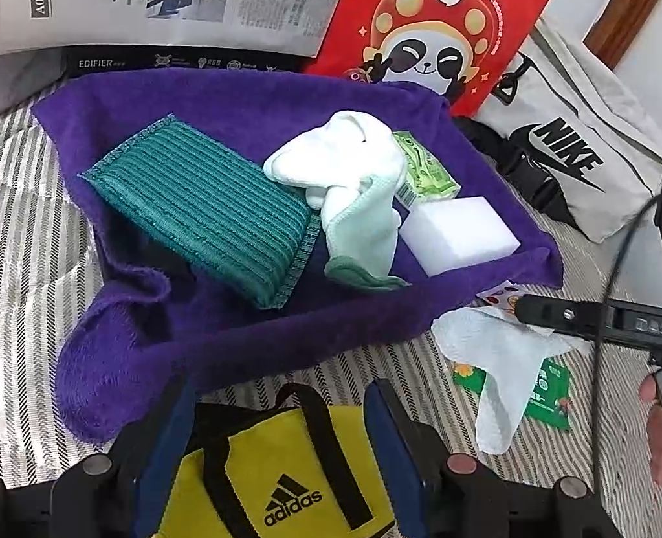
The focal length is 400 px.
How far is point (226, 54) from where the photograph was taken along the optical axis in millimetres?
298

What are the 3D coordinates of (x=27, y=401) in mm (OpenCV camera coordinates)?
(-129, 57, 127)

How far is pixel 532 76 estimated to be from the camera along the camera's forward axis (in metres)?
0.40

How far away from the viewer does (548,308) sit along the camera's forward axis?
22.1 centimetres

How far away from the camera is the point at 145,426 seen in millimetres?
84

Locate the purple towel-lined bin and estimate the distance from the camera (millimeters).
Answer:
(285, 349), 170 millimeters

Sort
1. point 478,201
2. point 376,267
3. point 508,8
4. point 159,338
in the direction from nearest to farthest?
1. point 159,338
2. point 376,267
3. point 478,201
4. point 508,8

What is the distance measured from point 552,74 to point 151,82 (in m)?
0.44

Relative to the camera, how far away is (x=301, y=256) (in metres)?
0.22

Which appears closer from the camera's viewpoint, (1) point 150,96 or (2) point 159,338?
(2) point 159,338

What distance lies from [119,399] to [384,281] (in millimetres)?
142

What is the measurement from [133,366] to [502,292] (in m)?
0.26

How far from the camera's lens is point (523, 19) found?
340 millimetres

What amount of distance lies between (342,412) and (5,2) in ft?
0.89

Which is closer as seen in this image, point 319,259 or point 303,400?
point 303,400

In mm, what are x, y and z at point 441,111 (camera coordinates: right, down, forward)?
(116, -161, 374)

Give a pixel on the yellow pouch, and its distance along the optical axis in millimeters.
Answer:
(279,511), 134 millimeters

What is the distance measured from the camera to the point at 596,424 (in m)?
0.27

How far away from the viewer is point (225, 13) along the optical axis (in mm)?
251
